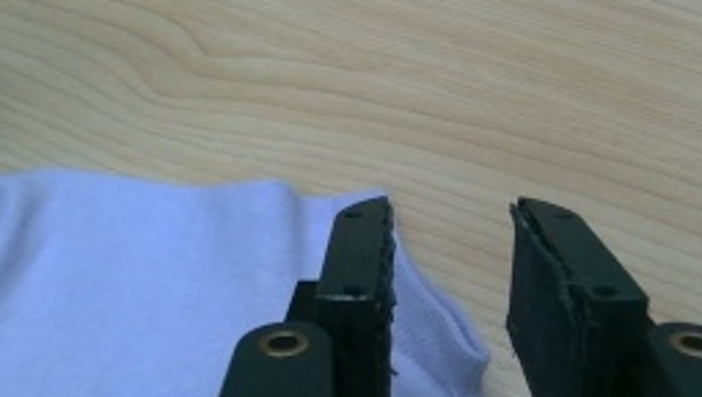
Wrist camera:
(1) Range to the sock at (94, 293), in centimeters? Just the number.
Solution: 17.1
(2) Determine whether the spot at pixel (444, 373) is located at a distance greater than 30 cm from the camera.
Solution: No
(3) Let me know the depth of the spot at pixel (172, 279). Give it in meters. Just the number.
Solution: 0.171
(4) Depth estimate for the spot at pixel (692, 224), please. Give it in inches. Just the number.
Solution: 6.6
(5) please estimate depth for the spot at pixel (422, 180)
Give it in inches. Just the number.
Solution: 7.4
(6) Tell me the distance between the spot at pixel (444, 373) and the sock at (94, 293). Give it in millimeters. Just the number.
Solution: 98
